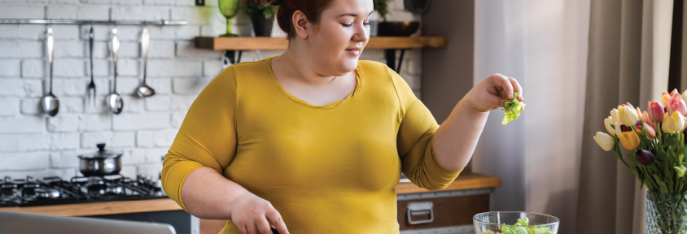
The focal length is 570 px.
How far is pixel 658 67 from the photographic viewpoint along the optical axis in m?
1.65

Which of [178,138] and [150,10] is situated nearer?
[178,138]

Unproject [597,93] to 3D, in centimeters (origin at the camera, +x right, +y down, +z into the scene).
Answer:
(87, -8, 194)

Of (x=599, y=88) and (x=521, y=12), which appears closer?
(x=599, y=88)

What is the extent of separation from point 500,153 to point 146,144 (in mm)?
1554

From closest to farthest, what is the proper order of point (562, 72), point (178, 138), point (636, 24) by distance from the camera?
1. point (178, 138)
2. point (636, 24)
3. point (562, 72)

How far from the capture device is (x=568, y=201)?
2207 mm

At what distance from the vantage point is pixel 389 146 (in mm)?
1153

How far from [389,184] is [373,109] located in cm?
16

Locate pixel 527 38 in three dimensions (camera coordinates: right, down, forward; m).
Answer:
(0.74, -0.32, 2.30)

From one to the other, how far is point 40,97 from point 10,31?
285 mm

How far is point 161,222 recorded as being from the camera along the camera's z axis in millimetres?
2018

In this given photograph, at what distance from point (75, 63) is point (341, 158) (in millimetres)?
1749

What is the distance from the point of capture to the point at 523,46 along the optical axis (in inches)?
91.1

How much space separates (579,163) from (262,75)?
1.48 m

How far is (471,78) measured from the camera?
2.53 meters

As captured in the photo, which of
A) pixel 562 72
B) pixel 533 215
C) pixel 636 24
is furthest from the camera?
pixel 562 72

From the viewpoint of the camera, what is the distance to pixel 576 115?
7.06 feet

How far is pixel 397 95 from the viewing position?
1.20 metres

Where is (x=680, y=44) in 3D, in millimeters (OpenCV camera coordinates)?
(1005, -217, 1701)

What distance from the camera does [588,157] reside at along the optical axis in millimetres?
2010

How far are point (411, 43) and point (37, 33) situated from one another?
5.31 ft

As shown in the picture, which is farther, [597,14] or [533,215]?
[597,14]
